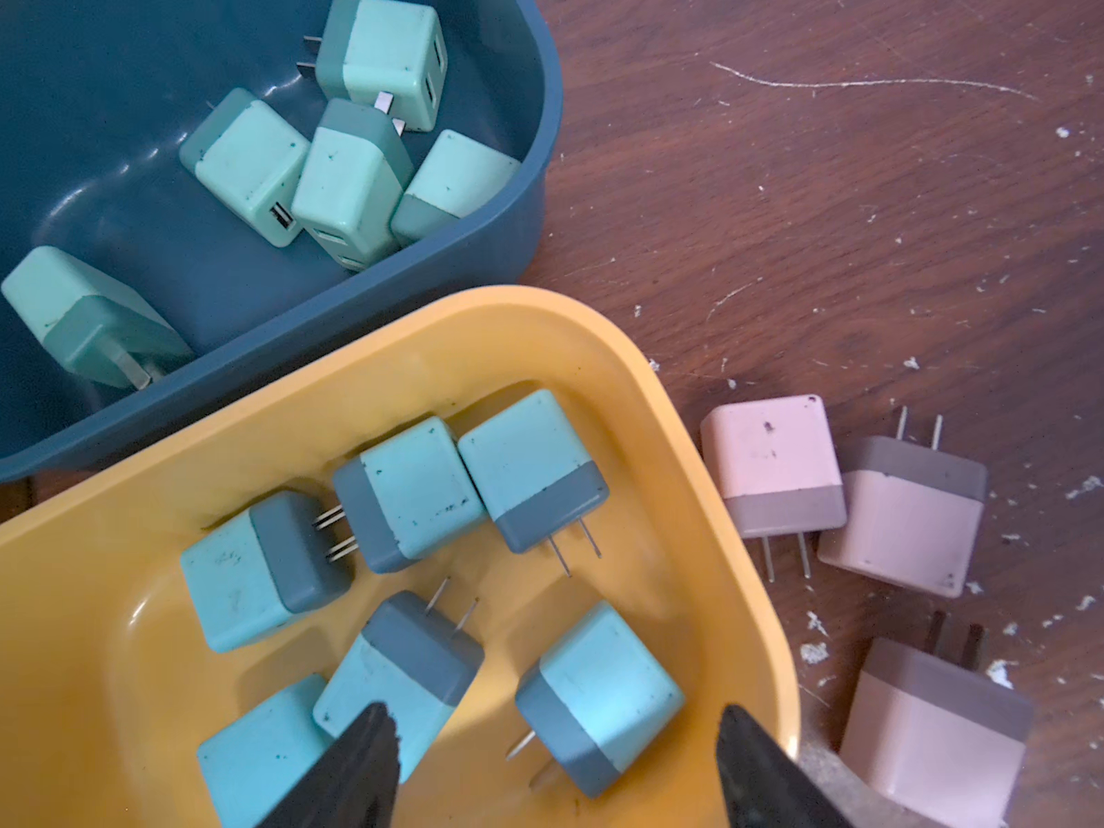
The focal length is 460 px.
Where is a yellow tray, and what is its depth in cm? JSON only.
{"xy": [58, 682], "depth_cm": 17.2}
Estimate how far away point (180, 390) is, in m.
0.14
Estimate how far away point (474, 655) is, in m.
0.17
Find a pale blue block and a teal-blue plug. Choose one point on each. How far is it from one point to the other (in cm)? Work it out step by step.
Pale blue block: at (600, 668), depth ≈ 15.3 cm
Teal-blue plug: at (536, 475), depth ≈ 16.4 cm
Offset in the image plane ≈ 6.2 cm
Depth offset = 16.4 - 15.3 = 1.1 cm
Straight-line distance = sqrt(offset in the image plane^2 + depth offset^2) = sqrt(6.2^2 + 1.1^2) = 6.3 cm
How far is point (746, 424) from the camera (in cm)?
16.5
